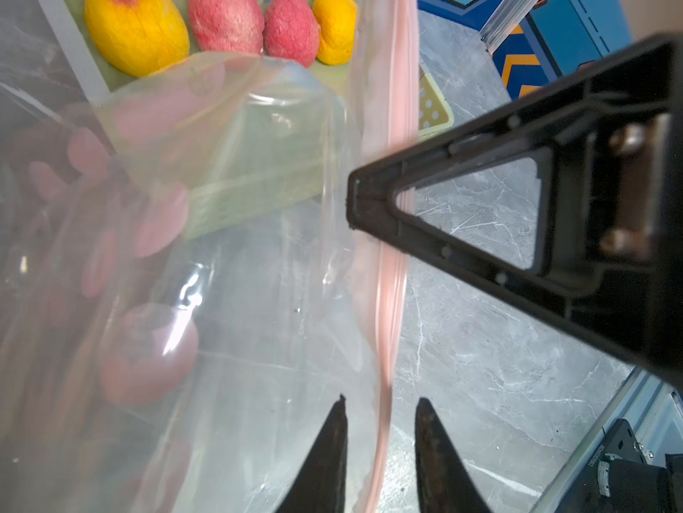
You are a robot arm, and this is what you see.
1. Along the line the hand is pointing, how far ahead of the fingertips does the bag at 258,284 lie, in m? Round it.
About 0.15 m.
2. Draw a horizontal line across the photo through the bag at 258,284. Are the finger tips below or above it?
The finger tips appear below the bag at 258,284 in the photo.
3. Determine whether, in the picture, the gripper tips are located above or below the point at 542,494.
In the picture, the gripper tips are above the point at 542,494.
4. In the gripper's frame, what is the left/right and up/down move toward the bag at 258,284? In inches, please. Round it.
It's 4 in to the left and 2 in down.
